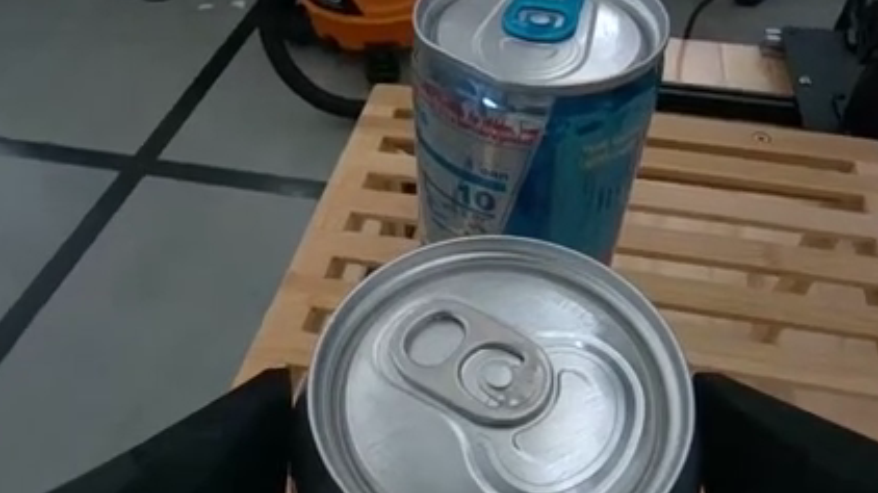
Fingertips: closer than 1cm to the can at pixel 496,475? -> No.
